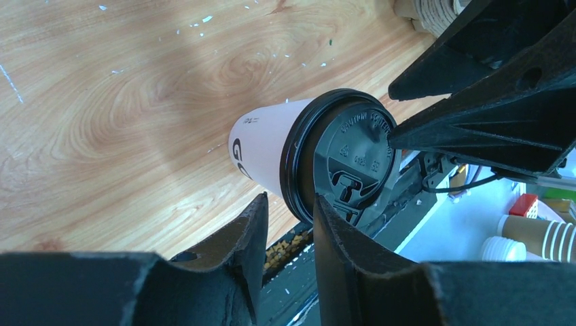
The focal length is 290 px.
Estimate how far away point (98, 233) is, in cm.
20.7
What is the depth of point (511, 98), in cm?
11.6
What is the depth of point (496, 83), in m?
0.122
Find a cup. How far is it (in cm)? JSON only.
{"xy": [547, 236], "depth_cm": 61.5}
